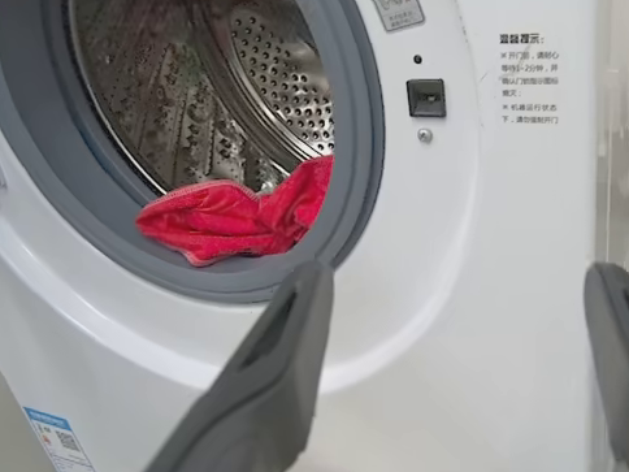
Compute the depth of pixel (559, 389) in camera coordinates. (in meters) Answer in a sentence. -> In this image, the depth of pixel (559, 389) is roughly 0.375 meters.
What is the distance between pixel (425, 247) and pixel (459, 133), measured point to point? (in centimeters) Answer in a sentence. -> The distance separating pixel (425, 247) and pixel (459, 133) is roughly 8.2 centimeters.
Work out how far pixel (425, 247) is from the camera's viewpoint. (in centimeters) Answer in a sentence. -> Along the camera's viewing axis, pixel (425, 247) is 39.2 centimeters out.
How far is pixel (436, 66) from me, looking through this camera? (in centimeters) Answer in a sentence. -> The distance from the camera to pixel (436, 66) is 33.0 centimeters.
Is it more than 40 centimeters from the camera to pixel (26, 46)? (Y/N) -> Y
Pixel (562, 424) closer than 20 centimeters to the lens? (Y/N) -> N
